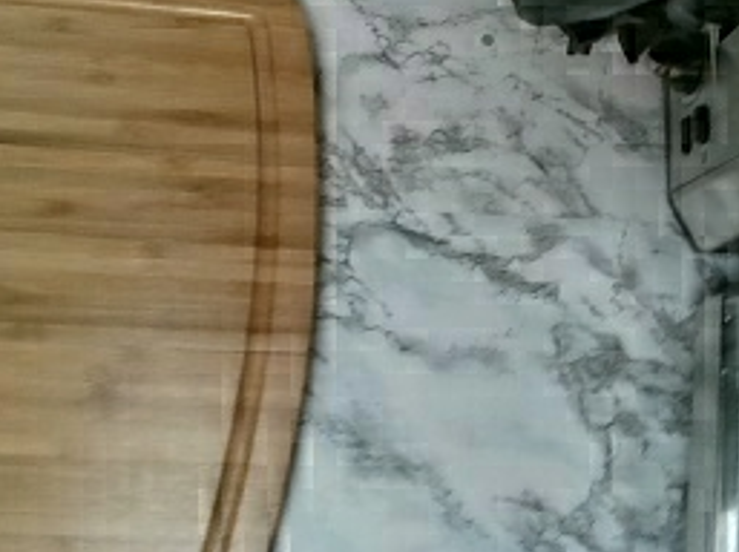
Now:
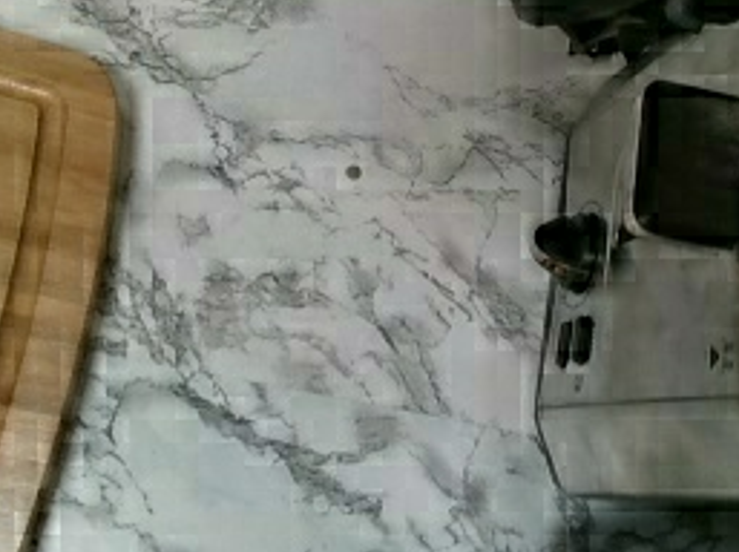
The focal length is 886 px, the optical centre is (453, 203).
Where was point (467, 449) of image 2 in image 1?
[617, 240]
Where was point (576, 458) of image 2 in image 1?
[711, 215]
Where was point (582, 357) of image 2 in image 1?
[703, 138]
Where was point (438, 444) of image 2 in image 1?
[594, 239]
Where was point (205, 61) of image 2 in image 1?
out of view
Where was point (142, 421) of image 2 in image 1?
[369, 251]
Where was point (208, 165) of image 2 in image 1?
[374, 53]
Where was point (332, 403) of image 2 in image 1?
[506, 220]
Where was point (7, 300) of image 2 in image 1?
[259, 173]
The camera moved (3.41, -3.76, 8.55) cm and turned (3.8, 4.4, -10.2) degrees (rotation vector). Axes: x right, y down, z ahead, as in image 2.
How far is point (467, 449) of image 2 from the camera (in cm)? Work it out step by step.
Same point in image 1: (617, 240)
Lens distortion: small
Without the rotation = (617, 240) rotated by (-3.8, -4.4, 10.2) degrees = (534, 320)
Disparity in y = 320 − 449 = -129 px
Pixels from centre = 320 − 203 = 117 px
Depth = (focal length × move down − pixels from centre × move ahead) / disparity = (886 × (-3.76) − 117 × 8.55) / (-129) = (-3331.36 − 1000.35) / (-129) = -4331.71 / (-129) = 33.6 cm
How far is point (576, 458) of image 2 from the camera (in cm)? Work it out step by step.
Same point in image 1: (711, 215)
Lens distortion: small
Without the rotation = (711, 215) rotated by (-3.8, -4.4, 10.2) degrees = (629, 312)
Disparity in y = 312 − 458 = -146 px
Pixels from centre = 312 − 203 = 109 px
Depth = (focal length × move down − pixels from centre × move ahead) / disparity = (886 × (-3.76) − 109 × 8.55) / (-146) = (-3331.36 − 931.95) / (-146) = -4263.31 / (-146) = 29.2 cm
